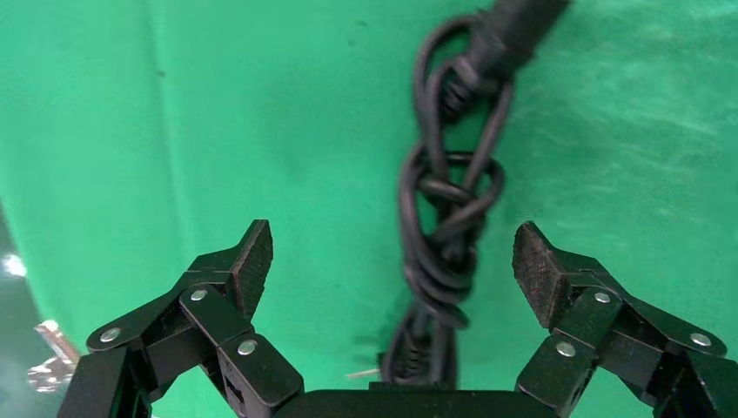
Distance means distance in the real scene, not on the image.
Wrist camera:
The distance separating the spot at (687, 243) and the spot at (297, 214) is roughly 18.0 cm.
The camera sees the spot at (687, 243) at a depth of 16.5 cm.
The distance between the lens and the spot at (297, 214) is 19.4 cm.
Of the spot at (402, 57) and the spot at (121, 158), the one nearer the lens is the spot at (402, 57).
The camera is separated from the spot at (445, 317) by 16.5 cm.
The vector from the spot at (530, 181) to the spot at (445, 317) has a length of 7.2 cm.
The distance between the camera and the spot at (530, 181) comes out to 17.0 cm.
